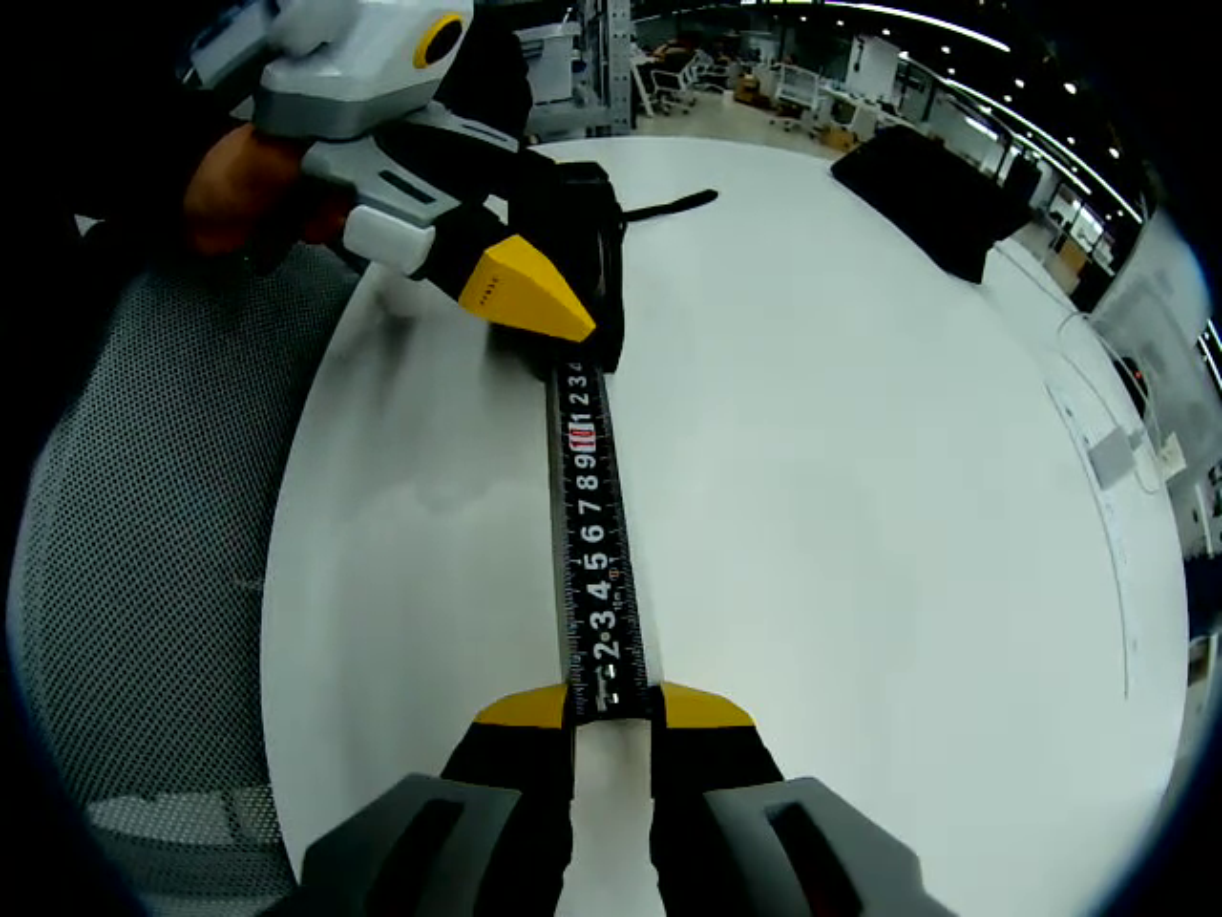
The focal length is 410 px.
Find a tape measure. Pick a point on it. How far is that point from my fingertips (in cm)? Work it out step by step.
Where the fingertips would meet: pixel (625, 670), depth ≈ 12.5 cm
Tape measure: pixel (608, 682), depth ≈ 10.6 cm
Forward = object depth - fingertip depth = 10.6 - 12.5 = -1.9 cm
Right of the fingertips ≈ -0.6 cm
Down from the fingertips ≈ -0.6 cm
Straight-line distance = √(forward² + right² + down²) = √((-1.9)² + (-0.6)² + (-0.6)²) = 2.1 cm
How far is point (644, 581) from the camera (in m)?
0.144
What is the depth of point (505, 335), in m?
0.201
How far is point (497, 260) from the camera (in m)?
0.120
